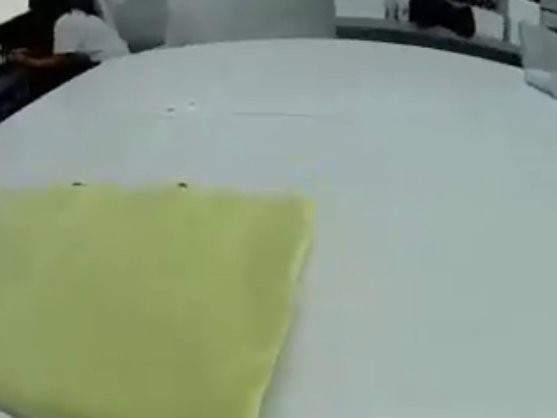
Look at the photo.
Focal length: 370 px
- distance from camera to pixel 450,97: 455 millimeters
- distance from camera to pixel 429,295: 184 millimeters
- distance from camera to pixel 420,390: 142 millimeters
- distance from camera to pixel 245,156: 249 millimeters
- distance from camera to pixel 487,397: 143 millimeters
